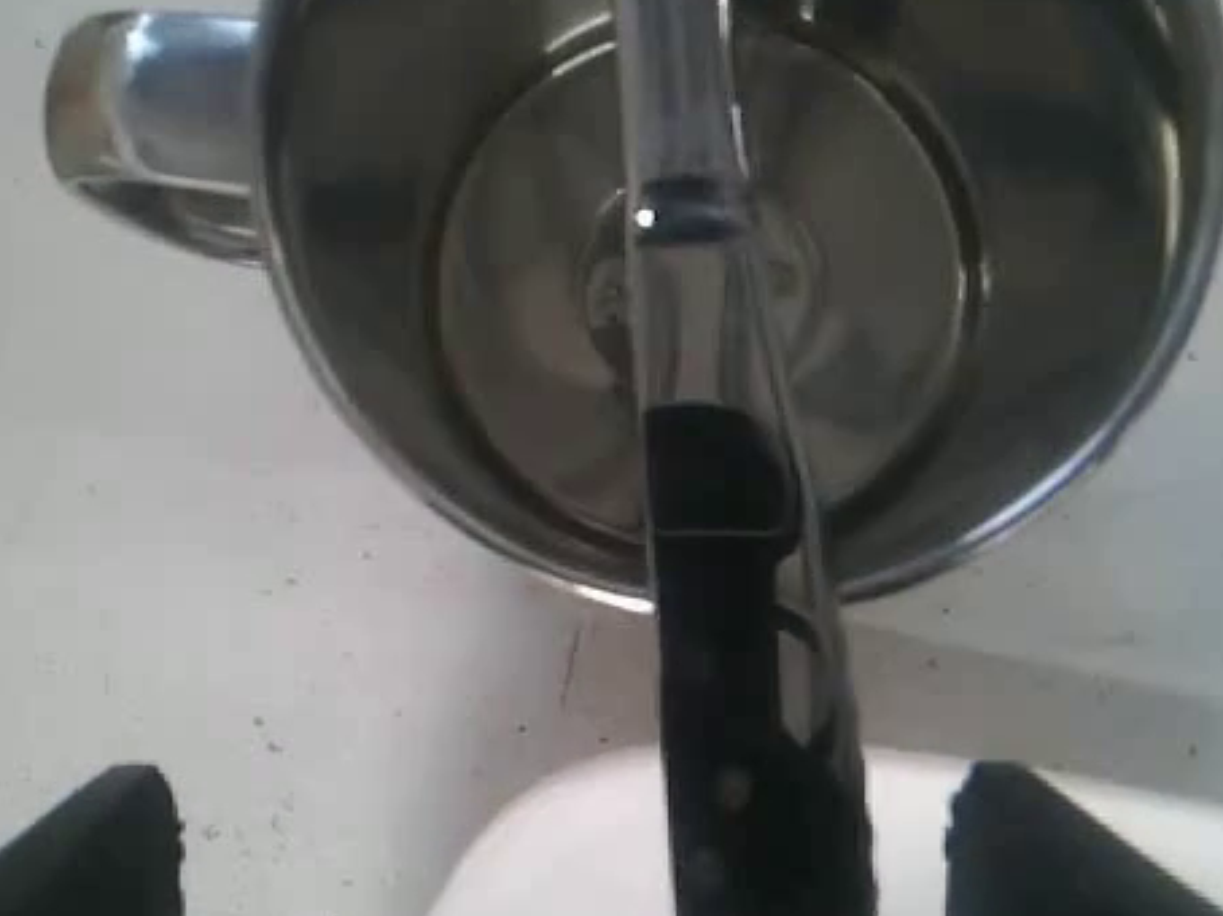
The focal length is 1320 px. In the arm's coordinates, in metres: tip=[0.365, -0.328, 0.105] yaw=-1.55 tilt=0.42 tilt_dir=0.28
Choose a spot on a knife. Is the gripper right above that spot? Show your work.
Knife: at (747, 731)
Spot straight below the gripper: (601, 784)
Error right in the picture ≈ 0.015 m
Error up in the picture ≈ 0.014 m
Picture right, in the arm's axes = (cos(yaw), sin(yaw)) = (cos(-1.55), sin(-1.55)) = (0.021, -1.000)
Picture up, in the arm's axes = (-sin(yaw), cos(yaw)) = (1.000, 0.021)
Move = error right * picture right + error up * picture up = 0.015 * (0.021, -1.000) + 0.014 * (1.000, 0.021) = (0.014, -0.015) m
Goal = tip + move = (0.365, -0.328) + (0.014, -0.015) = (0.379, -0.343) m
Distance to move = sqrt(0.014^2 + (-0.015)^2) = 0.021 m
Lined up (within 0.02 m)? 0.021 >= 0.02, so no
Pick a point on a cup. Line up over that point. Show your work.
Cup: at (499, 270)
Spot straight below the gripper: (601, 784)
Error right in the picture ≈ -0.017 m
Error up in the picture ≈ 0.069 m
Picture right, in the arm's axes = (cos(yaw), sin(yaw)) = (cos(-1.55), sin(-1.55)) = (0.021, -1.000)
Picture up, in the arm's axes = (-sin(yaw), cos(yaw)) = (1.000, 0.021)
Move = error right * picture right + error up * picture up = -0.017 * (0.021, -1.000) + 0.069 * (1.000, 0.021) = (0.069, 0.018) m
Goal = tip + move = (0.365, -0.328) + (0.069, 0.018) = (0.434, -0.310) m
Distance to move = sqrt(0.069^2 + 0.018^2) = 0.071 m
Lined up already (within 0.02 m)? 0.071 >= 0.02, so no
